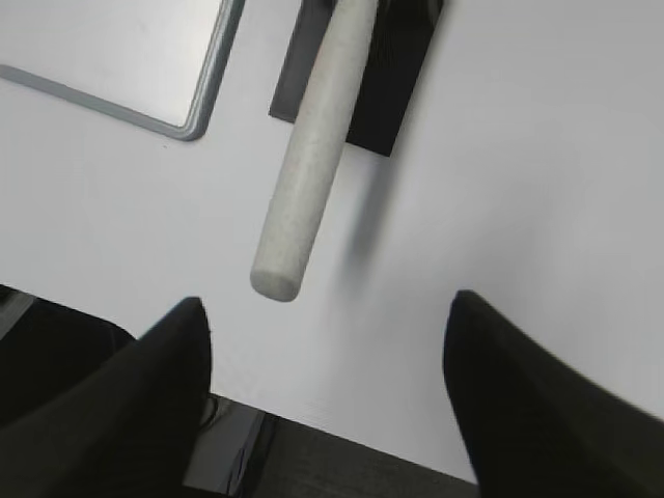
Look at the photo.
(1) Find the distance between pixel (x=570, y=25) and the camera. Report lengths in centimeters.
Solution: Somewhere near 29 centimeters.
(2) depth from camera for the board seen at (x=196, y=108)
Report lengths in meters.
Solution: Around 0.30 meters.
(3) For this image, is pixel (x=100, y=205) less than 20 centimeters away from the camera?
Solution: no
